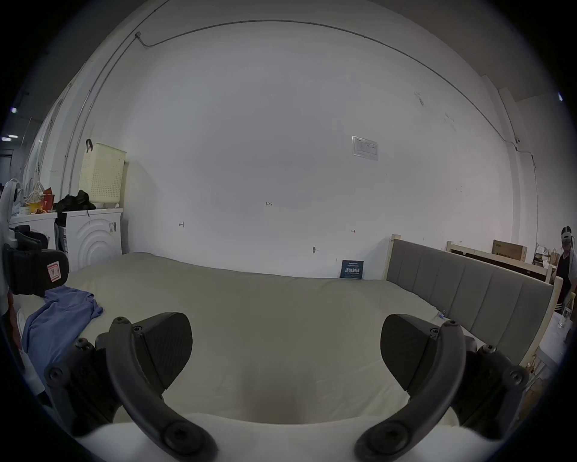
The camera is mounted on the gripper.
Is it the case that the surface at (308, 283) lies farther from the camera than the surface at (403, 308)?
Yep.
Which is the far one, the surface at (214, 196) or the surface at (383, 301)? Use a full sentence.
Of the surface at (214, 196) and the surface at (383, 301), the more distant from the viewpoint is the surface at (214, 196).
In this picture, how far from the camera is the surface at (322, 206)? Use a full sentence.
Looking through the camera, the surface at (322, 206) is about 113.3 cm away.
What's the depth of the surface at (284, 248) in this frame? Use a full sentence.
The surface at (284, 248) appears at a camera distance of 114.3 cm.
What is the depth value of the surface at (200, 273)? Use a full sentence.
Judging by eye, the surface at (200, 273) is 92.6 cm from the camera.
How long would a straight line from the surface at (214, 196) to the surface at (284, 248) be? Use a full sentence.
distance from the surface at (214, 196) to the surface at (284, 248) is roughly 59.5 cm
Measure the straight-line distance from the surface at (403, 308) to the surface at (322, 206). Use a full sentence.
Between the surface at (403, 308) and the surface at (322, 206), the distance is 79.6 cm.
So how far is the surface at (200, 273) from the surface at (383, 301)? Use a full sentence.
Taking depth into account, the surface at (200, 273) and the surface at (383, 301) are 104.7 cm apart.
